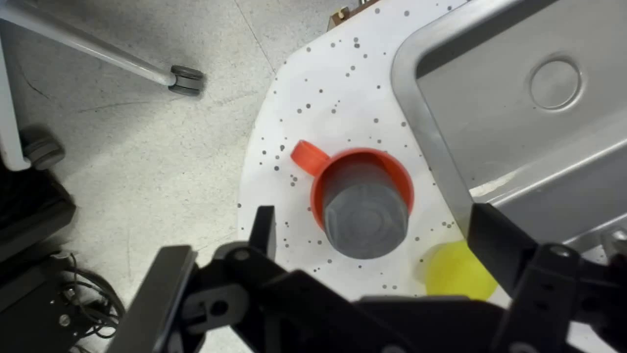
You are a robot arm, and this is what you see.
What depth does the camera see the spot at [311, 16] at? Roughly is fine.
It's roughly 29 inches from the lens.
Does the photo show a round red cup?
yes
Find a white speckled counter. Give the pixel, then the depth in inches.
[323, 122], 9 inches
